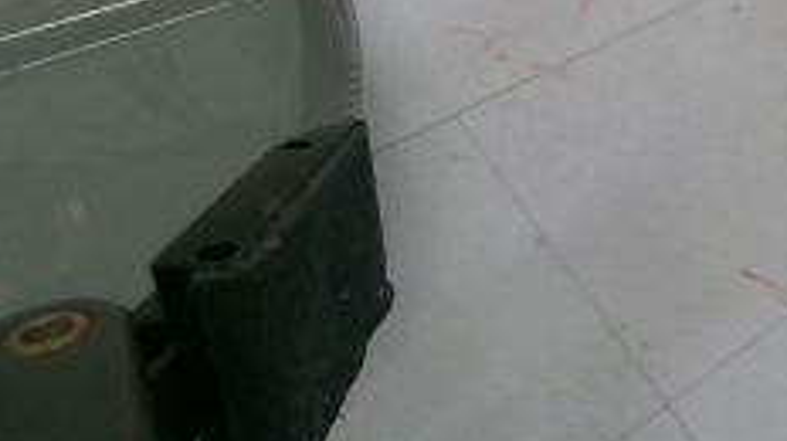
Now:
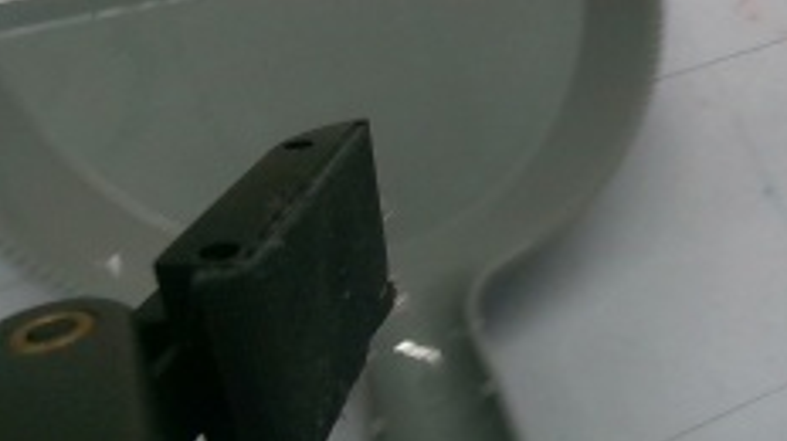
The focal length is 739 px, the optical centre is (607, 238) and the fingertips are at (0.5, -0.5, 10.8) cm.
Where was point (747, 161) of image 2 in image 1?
[514, 212]
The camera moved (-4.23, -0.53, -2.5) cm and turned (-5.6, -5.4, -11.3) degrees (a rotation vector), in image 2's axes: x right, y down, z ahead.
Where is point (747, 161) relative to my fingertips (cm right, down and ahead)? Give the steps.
Match in image 1: (514, 212)
Lens distortion: small
Without the rotation = (514, 212) rotated by (5.6, 5.4, 11.3) degrees = (597, 129)
Shift in x = 597 - 747 = -150 px
Pixels from centre = 597 - 607 = -10 px
Depth = (focal length · move right - pixels from centre · move ahead) / shift = (739 · (-4.23) - (-10) · (-2.5)) / (-150) = (-3125.97 - 25) / (-150) = -3150.97 / (-150) = 21.0 cm
Right of the camera = (x - centre x) · depth / focal length = (747 - 607) · 21.0 / 739 = 4.0 cm
Down from the camera = (y - centre y) · depth / focal length = (161 - 238) · 21.0 / 739 = -2.2 cm
Offset = (right, down, depth) - fingertips = (4.0, -2.2, 21.0) - (0.5, -0.5, 10.8) = (3.5, -1.7, 10.2) cm
Between the fingers? no
